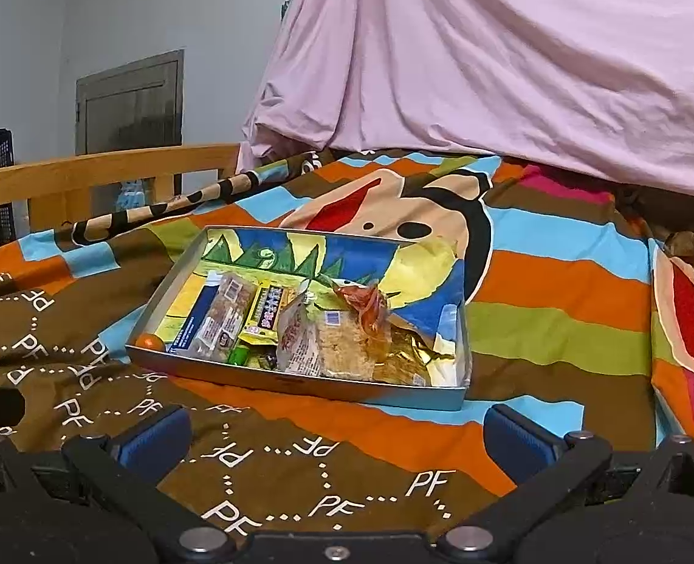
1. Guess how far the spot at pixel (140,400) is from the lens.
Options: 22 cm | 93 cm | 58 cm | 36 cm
36 cm
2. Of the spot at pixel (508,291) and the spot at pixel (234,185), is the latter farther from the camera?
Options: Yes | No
Yes
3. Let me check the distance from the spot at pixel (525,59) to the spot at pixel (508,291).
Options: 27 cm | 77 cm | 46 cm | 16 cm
46 cm
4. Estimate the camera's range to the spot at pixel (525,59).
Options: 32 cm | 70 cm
70 cm
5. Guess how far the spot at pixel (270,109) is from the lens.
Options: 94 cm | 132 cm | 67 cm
94 cm
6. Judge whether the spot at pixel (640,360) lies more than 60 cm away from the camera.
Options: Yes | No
No
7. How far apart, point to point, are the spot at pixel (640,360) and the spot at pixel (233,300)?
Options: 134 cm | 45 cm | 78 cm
45 cm
